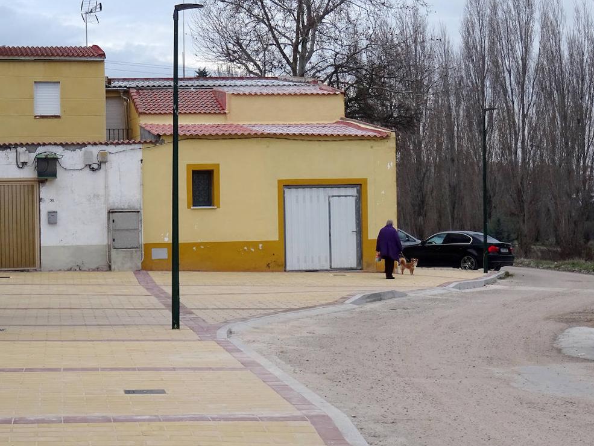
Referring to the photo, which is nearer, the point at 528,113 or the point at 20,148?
the point at 20,148

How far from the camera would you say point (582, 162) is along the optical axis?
43.8 meters

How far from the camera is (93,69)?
28.2 metres

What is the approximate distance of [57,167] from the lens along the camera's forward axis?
2391cm

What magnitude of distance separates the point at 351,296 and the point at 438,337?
528cm

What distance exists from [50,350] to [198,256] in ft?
44.9

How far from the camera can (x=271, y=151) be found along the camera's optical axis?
84.2 ft

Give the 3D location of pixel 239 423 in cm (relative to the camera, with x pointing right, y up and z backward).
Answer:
(-47, -164, -737)

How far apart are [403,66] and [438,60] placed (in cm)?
694

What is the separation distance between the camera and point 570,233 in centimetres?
4308

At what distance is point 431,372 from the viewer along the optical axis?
35.3 feet

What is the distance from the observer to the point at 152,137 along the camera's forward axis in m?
25.6

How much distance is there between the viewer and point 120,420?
738 centimetres

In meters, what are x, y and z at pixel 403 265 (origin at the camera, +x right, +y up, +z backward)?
(2.97, -1.20, -25.26)

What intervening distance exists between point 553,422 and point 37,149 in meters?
18.6

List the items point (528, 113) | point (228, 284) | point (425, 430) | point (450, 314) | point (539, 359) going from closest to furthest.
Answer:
point (425, 430), point (539, 359), point (450, 314), point (228, 284), point (528, 113)

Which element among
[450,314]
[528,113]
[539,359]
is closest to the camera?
[539,359]

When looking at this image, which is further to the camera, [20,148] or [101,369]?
[20,148]

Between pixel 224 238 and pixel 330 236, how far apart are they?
305 centimetres

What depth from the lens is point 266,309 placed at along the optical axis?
1689 cm

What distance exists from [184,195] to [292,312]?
30.4 feet

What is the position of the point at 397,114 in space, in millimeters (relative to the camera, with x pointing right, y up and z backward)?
(4718, 5117, -42554)

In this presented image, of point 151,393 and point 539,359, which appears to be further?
point 539,359
